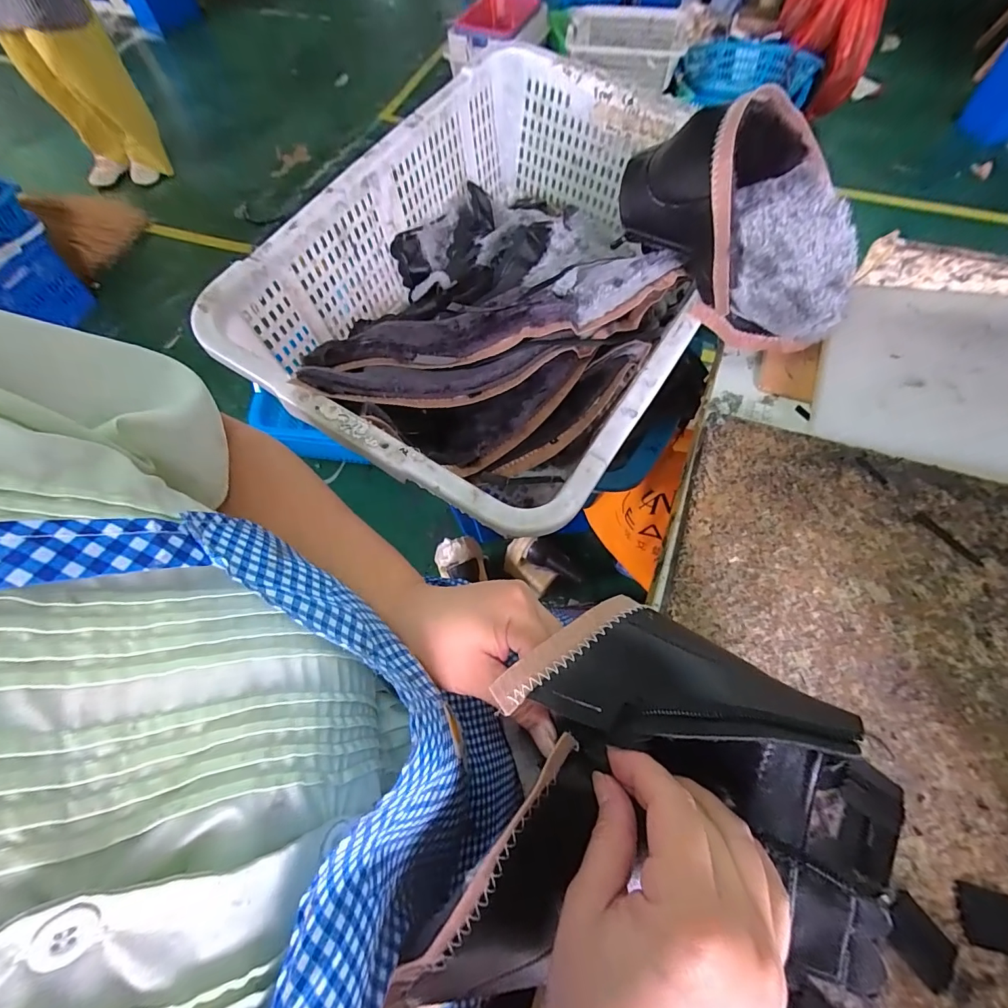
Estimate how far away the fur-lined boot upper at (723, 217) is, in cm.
41.5
